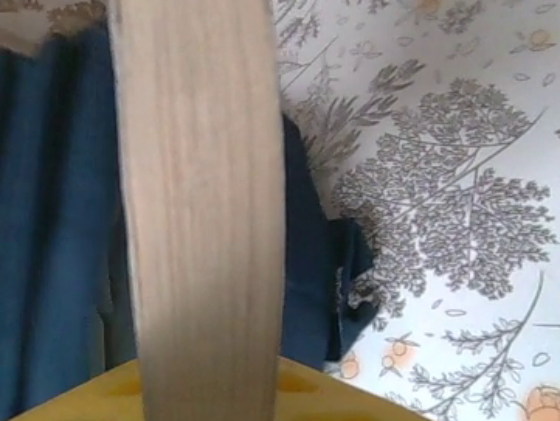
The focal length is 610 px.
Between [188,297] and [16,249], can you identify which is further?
[16,249]

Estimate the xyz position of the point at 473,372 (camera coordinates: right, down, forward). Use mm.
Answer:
(83, 69, 282)

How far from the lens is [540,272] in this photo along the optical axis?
27.2 cm

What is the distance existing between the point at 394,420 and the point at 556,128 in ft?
0.780

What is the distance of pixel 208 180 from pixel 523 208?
0.260m

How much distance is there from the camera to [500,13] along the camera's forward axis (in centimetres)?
30.4

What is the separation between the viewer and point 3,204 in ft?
0.936

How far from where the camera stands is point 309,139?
1.209 ft

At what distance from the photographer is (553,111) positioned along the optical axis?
11.04 inches

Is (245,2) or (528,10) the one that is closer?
(245,2)

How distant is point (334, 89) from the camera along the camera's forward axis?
0.363 metres

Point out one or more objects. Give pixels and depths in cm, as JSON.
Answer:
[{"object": "blue book", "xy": [196, 140], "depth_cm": 4.5}]

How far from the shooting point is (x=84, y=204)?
282mm

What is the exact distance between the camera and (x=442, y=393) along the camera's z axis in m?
0.289

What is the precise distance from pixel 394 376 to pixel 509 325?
60 mm

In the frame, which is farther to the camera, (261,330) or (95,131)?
(95,131)

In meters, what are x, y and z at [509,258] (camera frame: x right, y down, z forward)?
(0.099, 0.020, 0.281)

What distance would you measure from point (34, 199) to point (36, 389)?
86 mm
